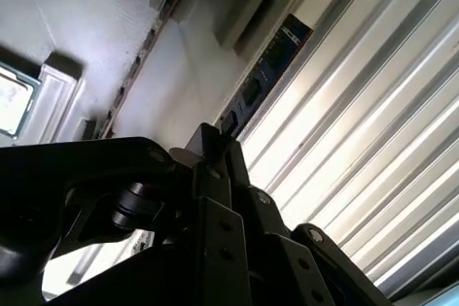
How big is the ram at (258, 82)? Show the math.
Physical size ≈ 4.9 cm
Opposite edges: (223, 132), (301, 22)
Apparent size = √((301 − 223)² + (132 − 22)²) = 135 px
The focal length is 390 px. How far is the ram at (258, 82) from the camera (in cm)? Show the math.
Depth = focal length × physical size ÷ apparent size = 390 × 4.9 ÷ 135 = 14.2 cm
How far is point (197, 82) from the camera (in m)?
0.20
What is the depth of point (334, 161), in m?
0.24
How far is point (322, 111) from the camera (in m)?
0.22
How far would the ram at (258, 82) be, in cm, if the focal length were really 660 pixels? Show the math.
Depth = focal length × physical size ÷ apparent size = 660 × 4.9 ÷ 135 = 24.0 cm
